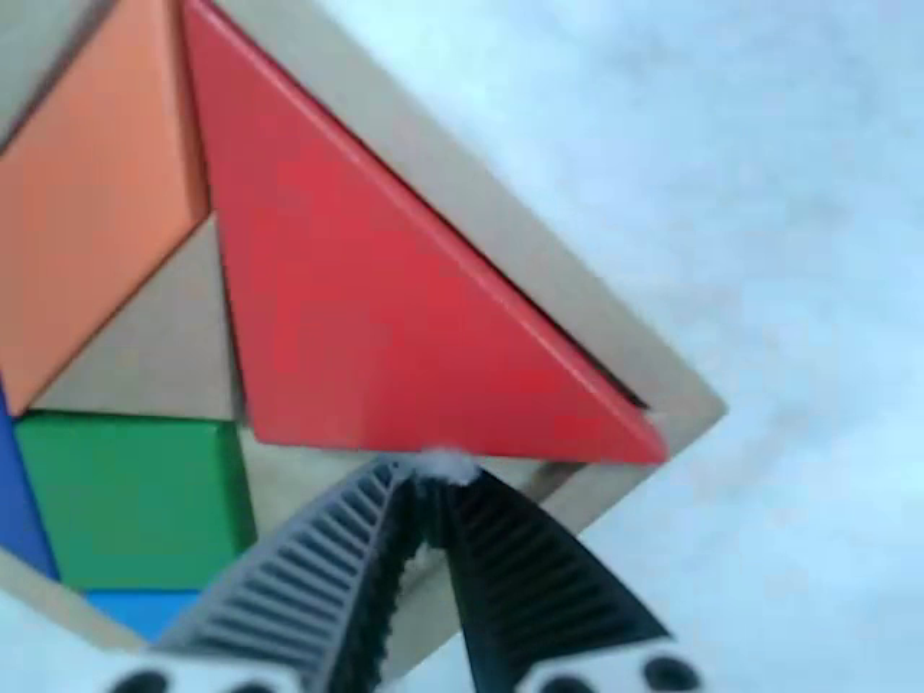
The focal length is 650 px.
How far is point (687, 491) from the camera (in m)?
0.12
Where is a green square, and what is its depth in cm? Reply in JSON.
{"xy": [142, 497], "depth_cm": 12.0}
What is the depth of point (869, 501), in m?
0.12
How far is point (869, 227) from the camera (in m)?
0.10
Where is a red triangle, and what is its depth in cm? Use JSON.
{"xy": [383, 338], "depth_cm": 10.5}
